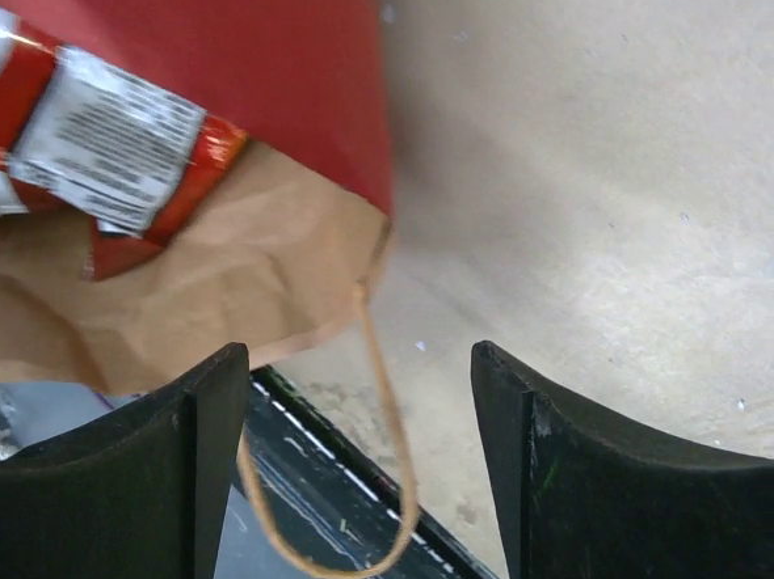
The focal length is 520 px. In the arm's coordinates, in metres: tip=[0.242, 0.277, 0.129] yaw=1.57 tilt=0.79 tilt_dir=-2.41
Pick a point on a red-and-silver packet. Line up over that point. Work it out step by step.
Red-and-silver packet: at (79, 125)
Spot straight below the gripper: (500, 259)
Gap right in the picture ~ -0.129 m
Gap up in the picture ~ 0.062 m
Picture right, in the arm's axes = (cos(yaw), sin(yaw)) = (cos(1.57), sin(1.57)) = (0.001, 1.000)
Picture up, in the arm's axes = (-sin(yaw), cos(yaw)) = (-1.000, 0.001)
Move = gap right * picture right + gap up * picture up = -0.129 * (0.001, 1.000) + 0.062 * (-1.000, 0.001) = (-0.062, -0.129) m
Target = tip + move = (0.242, 0.277) + (-0.062, -0.129) = (0.180, 0.148) m
Length of the move = sqrt((-0.062)**2 + (-0.129)**2) = 0.143 m
Already lined up (within 0.02 m)? 0.143 >= 0.02, so no
